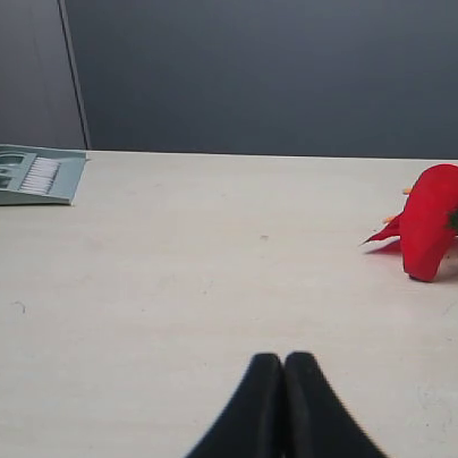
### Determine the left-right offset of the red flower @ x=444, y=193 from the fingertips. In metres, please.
Right: 0.124 metres.

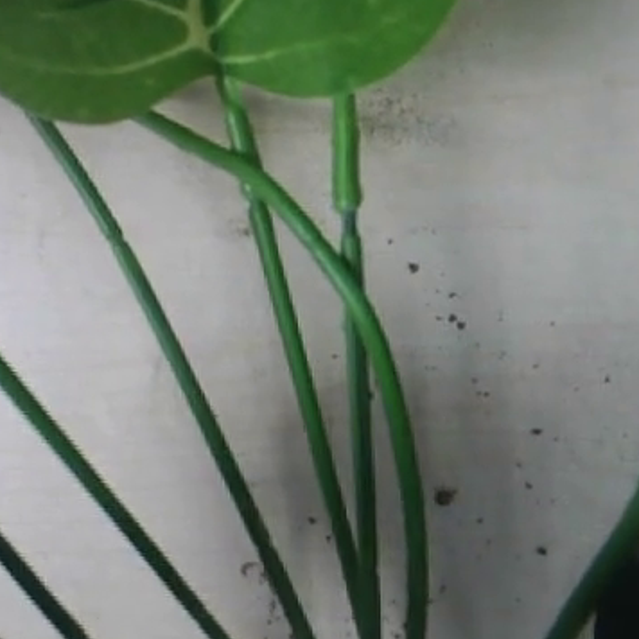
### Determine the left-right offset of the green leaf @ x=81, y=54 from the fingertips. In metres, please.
Left: 0.021 metres.

